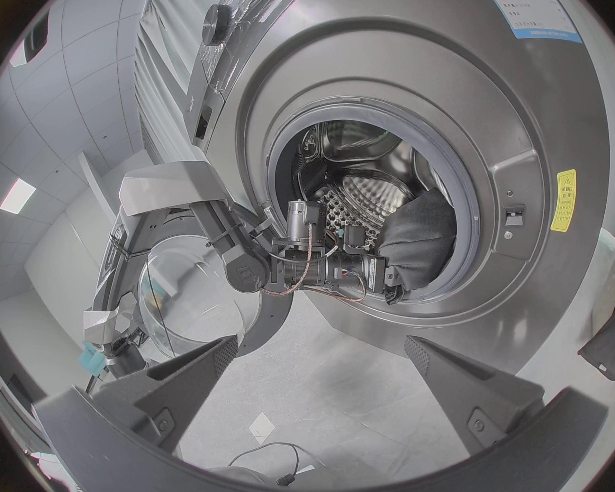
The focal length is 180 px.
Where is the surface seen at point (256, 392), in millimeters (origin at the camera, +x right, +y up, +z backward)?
(-184, -510, -507)

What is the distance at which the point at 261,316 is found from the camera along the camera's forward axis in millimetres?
432

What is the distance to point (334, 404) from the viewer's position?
0.380 m

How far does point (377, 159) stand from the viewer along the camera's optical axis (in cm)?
42.3

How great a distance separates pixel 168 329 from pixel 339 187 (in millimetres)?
659

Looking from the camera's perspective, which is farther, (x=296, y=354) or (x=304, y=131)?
(x=296, y=354)

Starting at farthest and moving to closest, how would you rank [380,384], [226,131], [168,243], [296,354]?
[296,354]
[380,384]
[168,243]
[226,131]

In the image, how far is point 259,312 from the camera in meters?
0.427

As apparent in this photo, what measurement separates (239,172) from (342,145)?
314 millimetres

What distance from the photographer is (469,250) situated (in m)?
0.145

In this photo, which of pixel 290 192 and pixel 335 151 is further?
pixel 335 151

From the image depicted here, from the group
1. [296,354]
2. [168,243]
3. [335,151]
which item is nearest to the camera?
[168,243]

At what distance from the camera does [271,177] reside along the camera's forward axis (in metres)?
0.280

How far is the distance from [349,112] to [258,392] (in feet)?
2.486

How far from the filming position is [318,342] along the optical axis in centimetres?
60.5

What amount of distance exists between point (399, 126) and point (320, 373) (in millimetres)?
620

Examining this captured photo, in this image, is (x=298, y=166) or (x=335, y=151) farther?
(x=335, y=151)

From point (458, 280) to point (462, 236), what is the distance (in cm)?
6.9

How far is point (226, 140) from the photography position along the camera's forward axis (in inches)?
10.83

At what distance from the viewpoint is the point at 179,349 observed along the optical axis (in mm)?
377

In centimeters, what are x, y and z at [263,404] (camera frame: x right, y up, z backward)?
(-14.8, -51.2, -45.5)

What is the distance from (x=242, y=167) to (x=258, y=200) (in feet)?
0.260

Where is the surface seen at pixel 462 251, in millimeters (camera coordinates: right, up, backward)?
(163, -5, -152)
